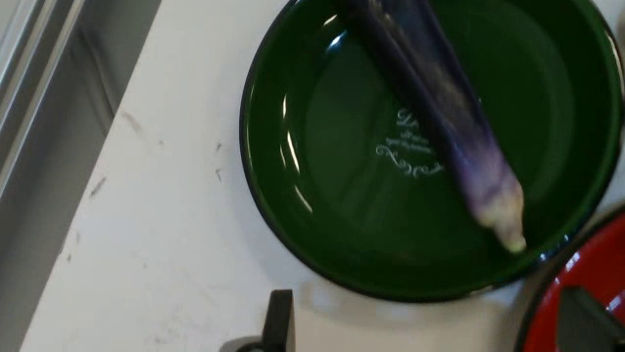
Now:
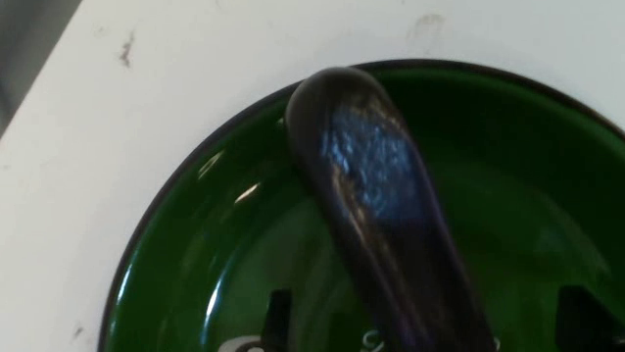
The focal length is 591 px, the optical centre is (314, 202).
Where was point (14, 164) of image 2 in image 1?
[159, 54]
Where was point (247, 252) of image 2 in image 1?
[318, 80]
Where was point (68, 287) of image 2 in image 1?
[207, 122]
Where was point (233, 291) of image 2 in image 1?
[312, 105]
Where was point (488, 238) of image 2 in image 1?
[468, 44]
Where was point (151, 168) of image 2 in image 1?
[248, 41]
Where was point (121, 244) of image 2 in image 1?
[237, 91]
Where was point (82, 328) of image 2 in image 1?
[222, 144]
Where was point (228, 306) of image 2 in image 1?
[310, 114]
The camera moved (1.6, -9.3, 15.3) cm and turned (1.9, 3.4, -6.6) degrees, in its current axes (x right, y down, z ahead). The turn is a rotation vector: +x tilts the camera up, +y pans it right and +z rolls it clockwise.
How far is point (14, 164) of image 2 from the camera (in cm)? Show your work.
In image 1: (159, 54)
Lens distortion: small
Corrected for the turn = (159, 54) rotated by (-1.9, -3.4, 6.6) degrees = (140, 53)
Disparity in x = 140 - 14 = 126 px
Pixels from centre = 140 - 314 = -174 px
Depth = (focal length × move right - pixels from centre × move ahead) / disparity = (591 × 1.6 - (-174) × 15.3) / 126 = (945.6 - (-2662.2)) / 126 = 3607.8 / 126 = 28.6 cm
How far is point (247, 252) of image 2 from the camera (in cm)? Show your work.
In image 1: (318, 80)
Lens distortion: small
Corrected for the turn = (318, 80) rotated by (-1.9, -3.4, 6.6) degrees = (296, 99)
Disparity in y = 99 - 252 = -153 px
Pixels from centre = 99 - 202 = -103 px
Depth = (focal length × move down - pixels from centre × move ahead) / disparity = (591 × (-9.3) - (-103) × 15.3) / (-153) = (-5496.3 - (-1575.9)) / (-153) = -3920.4 / (-153) = 25.6 cm
